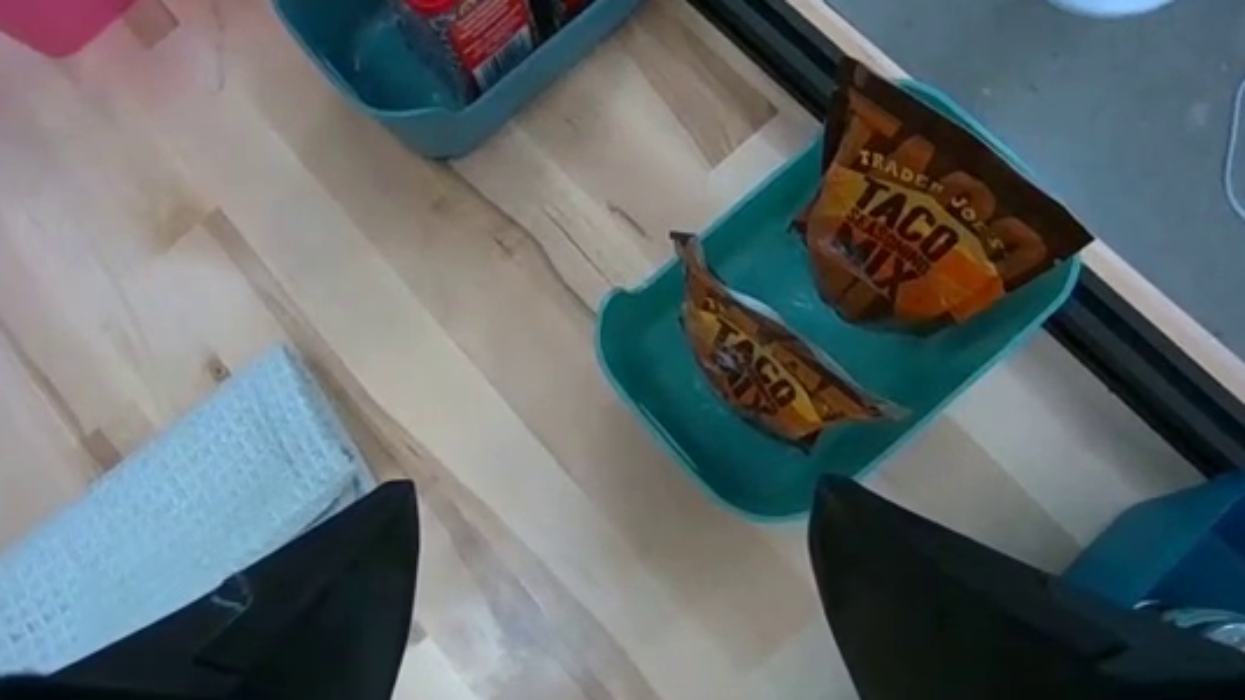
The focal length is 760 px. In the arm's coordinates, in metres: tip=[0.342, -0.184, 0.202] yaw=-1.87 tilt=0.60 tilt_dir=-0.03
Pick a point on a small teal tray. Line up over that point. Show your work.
Small teal tray: pixel (338, 12)
Spot straight below the gripper: (676, 545)
Gap right in the image ≈ -0.144 m
Gap up in the image ≈ 0.235 m
Image right, in the arm's axes = (cos(yaw), sin(yaw)) = (cos(-1.87), sin(-1.87)) = (-0.295, -0.956)
Image up, in the arm's axes = (-sin(yaw), cos(yaw)) = (0.956, -0.295)
Move = gap right × image right + gap up × image up = -0.144 × (-0.295, -0.956) + 0.235 × (0.956, -0.295) = (0.267, 0.068) m
Target = tip + move = (0.342, -0.184) + (0.267, 0.068) = (0.609, -0.116) m
Length of the move = √(0.267² + 0.068²) = 0.276 m
Lined up already (within 0.02 m)? 0.276 ≥ 0.02, so no
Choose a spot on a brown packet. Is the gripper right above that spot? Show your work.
Brown packet: pixel (932, 229)
Spot straight below the gripper: (676, 545)
Gap right in the image ≈ 0.084 m
Gap up in the image ≈ 0.095 m
Image right, in the arm's axes = (cos(yaw), sin(yaw)) = (cos(-1.87), sin(-1.87)) = (-0.295, -0.956)
Image up, in the arm's axes = (-sin(yaw), cos(yaw)) = (0.956, -0.295)
Move = gap right × image right + gap up × image up = 0.084 × (-0.295, -0.956) + 0.095 × (0.956, -0.295) = (0.066, -0.108) m
Target = tip + move = (0.342, -0.184) + (0.066, -0.108) = (0.408, -0.292) m
Length of the move = √(0.066² + (-0.108)²) = 0.127 m
Lined up (within 0.02 m)? 0.127 ≥ 0.02, so no
